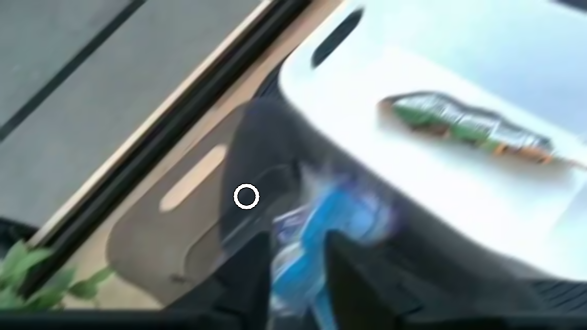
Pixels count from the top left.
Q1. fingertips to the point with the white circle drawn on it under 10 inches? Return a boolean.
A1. True

